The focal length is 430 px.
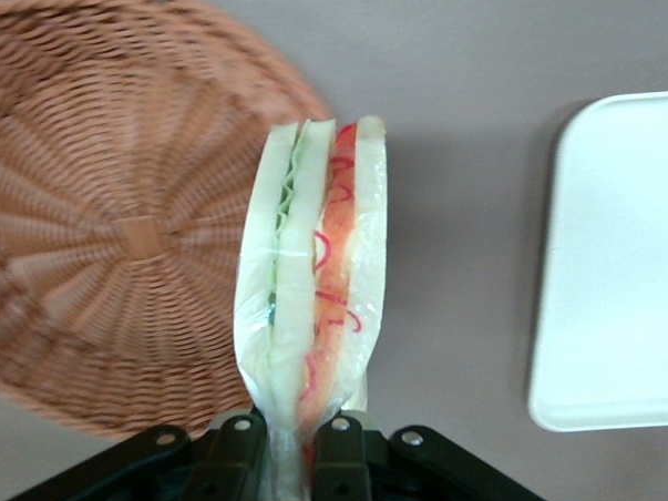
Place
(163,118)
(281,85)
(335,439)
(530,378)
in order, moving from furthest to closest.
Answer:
(530,378) → (163,118) → (281,85) → (335,439)

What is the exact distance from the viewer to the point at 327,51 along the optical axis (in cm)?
26.2

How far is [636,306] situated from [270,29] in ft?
1.07

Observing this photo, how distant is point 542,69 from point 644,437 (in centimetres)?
32.9

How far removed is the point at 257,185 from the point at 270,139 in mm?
26

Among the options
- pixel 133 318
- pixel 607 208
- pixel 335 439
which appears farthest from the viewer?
pixel 133 318

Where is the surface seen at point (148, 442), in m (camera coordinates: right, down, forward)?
(-0.046, 0.048, 0.107)

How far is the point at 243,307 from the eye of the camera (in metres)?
0.13

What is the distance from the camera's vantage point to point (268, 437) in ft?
0.40

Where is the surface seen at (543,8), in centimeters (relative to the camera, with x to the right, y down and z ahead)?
(12.4, -14.4, 25.4)

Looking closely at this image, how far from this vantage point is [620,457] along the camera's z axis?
0.38 m

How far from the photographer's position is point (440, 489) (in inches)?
3.68

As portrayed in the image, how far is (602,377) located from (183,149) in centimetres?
36.5

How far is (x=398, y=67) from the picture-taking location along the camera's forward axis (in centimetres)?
26.6

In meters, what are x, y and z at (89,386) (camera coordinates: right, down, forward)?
(-0.181, 0.100, 0.315)

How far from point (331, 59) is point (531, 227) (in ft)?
0.58

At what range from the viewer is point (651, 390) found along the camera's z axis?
0.35 meters

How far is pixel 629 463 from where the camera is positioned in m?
0.38

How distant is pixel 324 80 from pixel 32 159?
0.632 feet

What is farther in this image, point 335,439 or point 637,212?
point 637,212

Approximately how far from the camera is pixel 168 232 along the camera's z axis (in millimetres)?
291

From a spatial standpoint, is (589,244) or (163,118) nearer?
(163,118)

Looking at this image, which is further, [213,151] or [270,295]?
[213,151]
